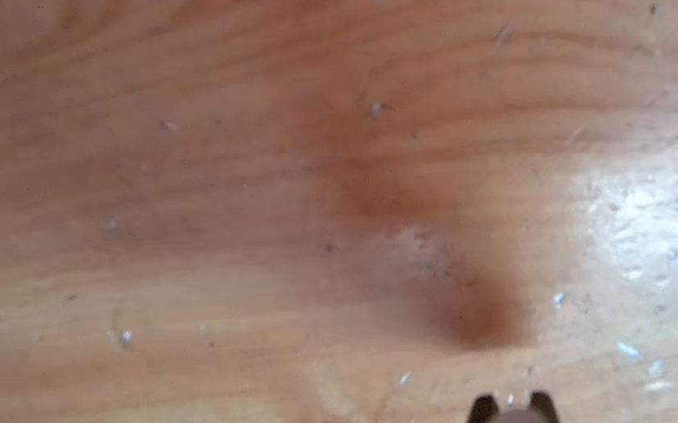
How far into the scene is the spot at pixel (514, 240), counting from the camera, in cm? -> The spot at pixel (514, 240) sits about 9.3 cm away.
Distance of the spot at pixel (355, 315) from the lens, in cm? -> The camera is 11.1 cm from the spot at pixel (355, 315).
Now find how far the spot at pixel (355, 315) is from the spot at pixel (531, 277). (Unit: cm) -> Around 3.4 cm.
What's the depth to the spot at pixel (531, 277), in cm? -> 9.6 cm.
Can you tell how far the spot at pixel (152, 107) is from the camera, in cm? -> 9.8 cm.
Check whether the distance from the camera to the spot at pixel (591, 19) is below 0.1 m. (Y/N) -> Y
